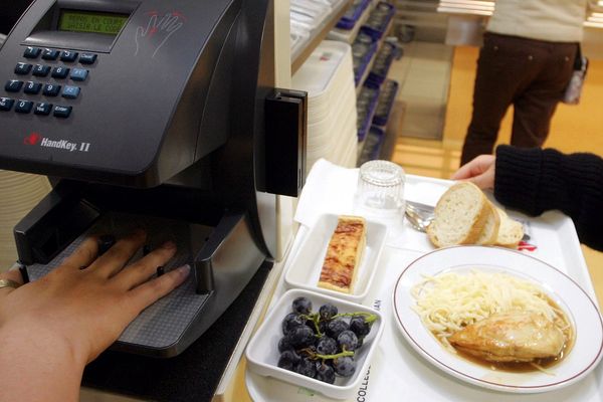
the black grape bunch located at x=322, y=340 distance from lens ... 834mm
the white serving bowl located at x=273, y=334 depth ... 873mm
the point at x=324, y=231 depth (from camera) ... 1068mm
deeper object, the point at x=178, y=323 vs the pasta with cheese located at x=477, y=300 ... the pasta with cheese located at x=477, y=300
